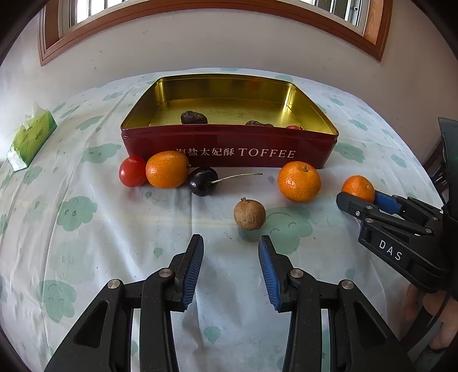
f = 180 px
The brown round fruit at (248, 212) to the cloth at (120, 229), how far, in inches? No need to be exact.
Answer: 4
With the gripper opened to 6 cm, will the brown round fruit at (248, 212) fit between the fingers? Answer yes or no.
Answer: Yes
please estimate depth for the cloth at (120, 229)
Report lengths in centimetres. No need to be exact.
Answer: 13
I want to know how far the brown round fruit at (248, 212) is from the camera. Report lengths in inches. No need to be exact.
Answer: 5
